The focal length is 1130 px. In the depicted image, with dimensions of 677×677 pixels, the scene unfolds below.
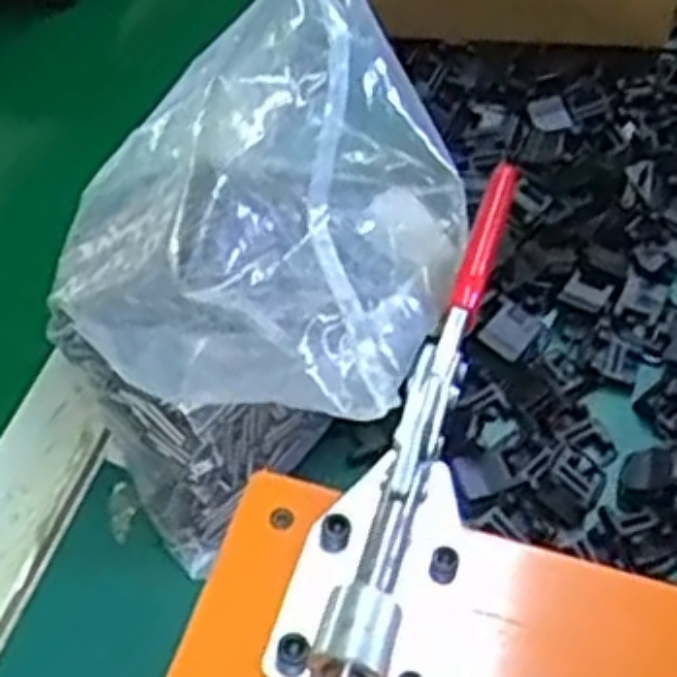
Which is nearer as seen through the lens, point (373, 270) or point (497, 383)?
point (373, 270)

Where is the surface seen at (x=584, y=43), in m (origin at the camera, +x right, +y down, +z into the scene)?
(0.132, -0.158, 0.589)

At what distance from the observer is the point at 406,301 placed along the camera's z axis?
0.383 m

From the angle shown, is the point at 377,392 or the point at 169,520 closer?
the point at 377,392

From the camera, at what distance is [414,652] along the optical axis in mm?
339

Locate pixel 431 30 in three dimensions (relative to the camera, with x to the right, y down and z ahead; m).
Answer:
(0.051, -0.169, 0.604)

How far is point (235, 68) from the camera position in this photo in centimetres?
40.3

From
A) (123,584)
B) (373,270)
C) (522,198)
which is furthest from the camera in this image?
(522,198)

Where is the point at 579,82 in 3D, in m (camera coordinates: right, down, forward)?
(0.125, -0.133, 0.574)

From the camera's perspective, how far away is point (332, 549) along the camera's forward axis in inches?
13.87

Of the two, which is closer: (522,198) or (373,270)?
(373,270)

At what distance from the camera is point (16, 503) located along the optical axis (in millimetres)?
458

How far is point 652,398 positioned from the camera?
484 mm

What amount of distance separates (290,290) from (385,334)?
35mm

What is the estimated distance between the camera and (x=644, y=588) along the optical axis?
1.161ft

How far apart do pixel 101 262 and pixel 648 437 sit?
0.236m

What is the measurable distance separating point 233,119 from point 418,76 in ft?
0.742

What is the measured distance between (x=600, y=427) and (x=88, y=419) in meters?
0.215

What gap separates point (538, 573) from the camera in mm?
356

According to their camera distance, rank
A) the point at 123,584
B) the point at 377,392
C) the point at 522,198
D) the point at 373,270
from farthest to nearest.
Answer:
1. the point at 522,198
2. the point at 123,584
3. the point at 373,270
4. the point at 377,392

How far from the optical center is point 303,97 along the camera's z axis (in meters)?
0.405

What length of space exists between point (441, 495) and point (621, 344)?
0.171 m

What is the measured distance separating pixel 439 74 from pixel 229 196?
24.6 centimetres
